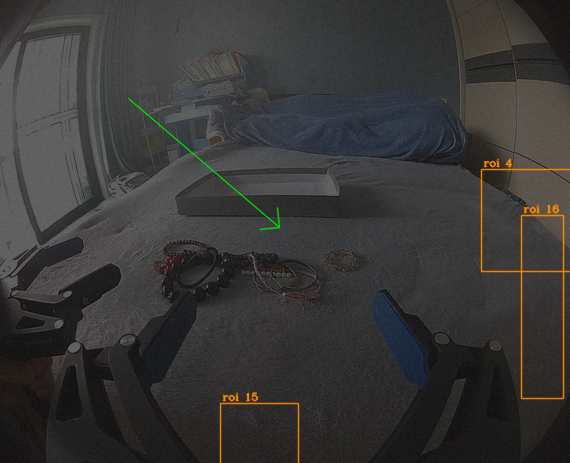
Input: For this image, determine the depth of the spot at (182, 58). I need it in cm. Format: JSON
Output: {"result_cm": 151}
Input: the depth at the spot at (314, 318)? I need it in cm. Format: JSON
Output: {"result_cm": 18}
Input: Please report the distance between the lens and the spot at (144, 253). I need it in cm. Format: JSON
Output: {"result_cm": 27}
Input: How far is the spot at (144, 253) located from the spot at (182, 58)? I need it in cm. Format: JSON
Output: {"result_cm": 231}
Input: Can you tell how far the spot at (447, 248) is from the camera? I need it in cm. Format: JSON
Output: {"result_cm": 26}
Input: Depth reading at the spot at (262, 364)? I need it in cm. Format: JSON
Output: {"result_cm": 14}
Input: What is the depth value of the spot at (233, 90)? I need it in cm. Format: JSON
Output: {"result_cm": 121}
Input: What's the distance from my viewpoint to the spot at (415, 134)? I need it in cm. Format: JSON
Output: {"result_cm": 79}
